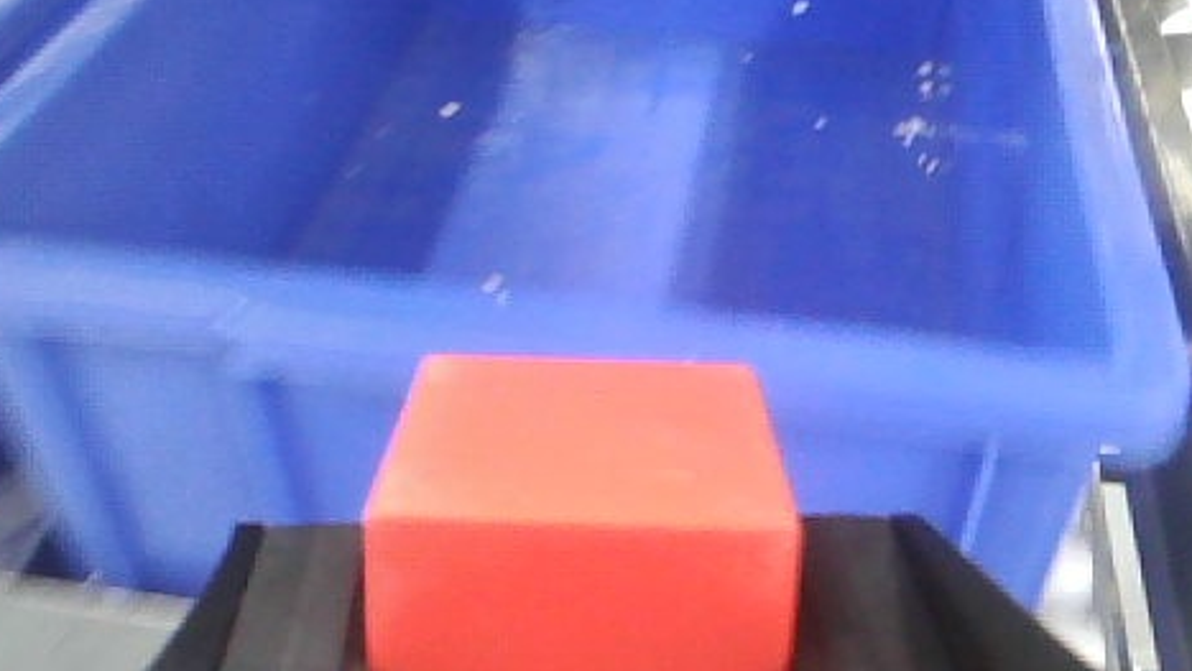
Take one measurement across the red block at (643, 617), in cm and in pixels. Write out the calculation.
Actual span ≈ 3.4 cm
Edge pixels: (366, 608), (795, 622)
Span in the image = √((795 - 366)² + (622 - 608)²) = 429 px
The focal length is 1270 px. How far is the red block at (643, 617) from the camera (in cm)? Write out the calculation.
Depth = focal length · actual span / span in the image = 1270 · 3.4 / 429 = 10.1 cm
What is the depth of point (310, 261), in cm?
58.6
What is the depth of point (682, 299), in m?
0.564
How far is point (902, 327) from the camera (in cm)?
54.7
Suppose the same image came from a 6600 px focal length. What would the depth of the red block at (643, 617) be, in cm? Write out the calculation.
Depth = focal length · actual span / span in the image = 6600 · 3.4 / 429 = 52.3 cm
